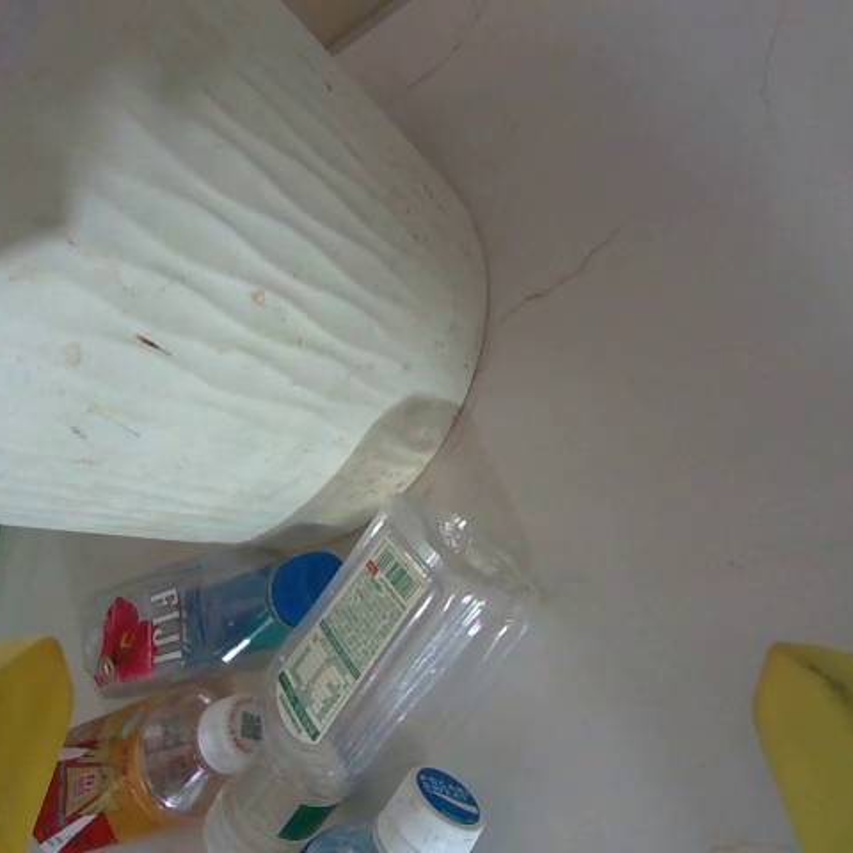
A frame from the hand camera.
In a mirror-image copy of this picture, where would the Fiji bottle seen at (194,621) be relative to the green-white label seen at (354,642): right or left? right
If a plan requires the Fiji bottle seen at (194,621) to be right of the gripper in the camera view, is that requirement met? no
